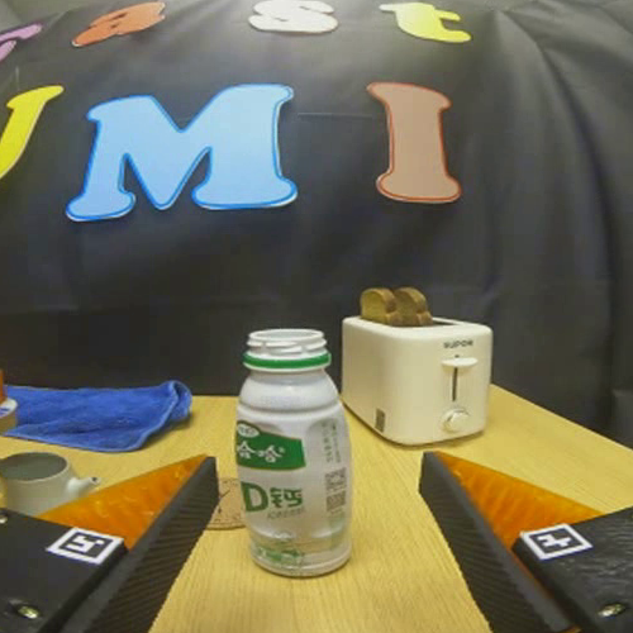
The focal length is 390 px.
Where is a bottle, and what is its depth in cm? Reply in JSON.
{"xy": [294, 455], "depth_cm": 18.1}
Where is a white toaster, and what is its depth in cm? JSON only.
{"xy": [418, 370], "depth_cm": 37.8}
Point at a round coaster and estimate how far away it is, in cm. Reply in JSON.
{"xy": [225, 515], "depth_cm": 27.1}
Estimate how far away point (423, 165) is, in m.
0.524
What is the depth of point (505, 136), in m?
0.511
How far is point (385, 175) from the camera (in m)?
0.527
